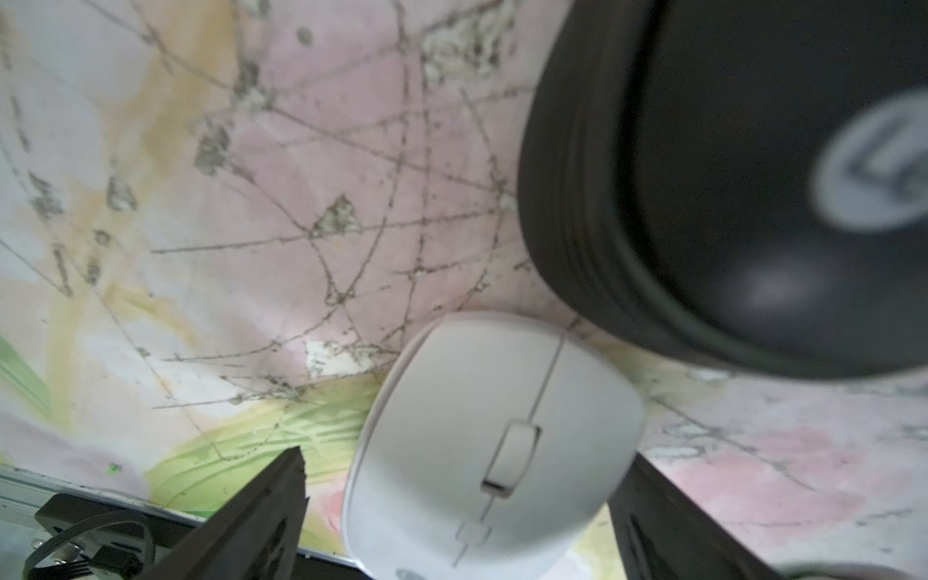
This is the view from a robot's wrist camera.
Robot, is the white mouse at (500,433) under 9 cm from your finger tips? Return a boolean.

true

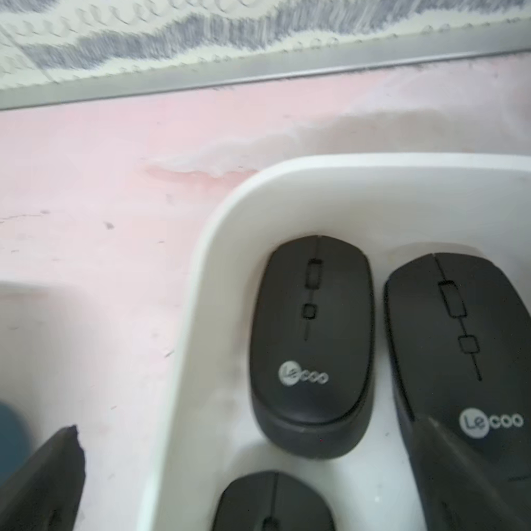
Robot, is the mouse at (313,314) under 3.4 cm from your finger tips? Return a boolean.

false

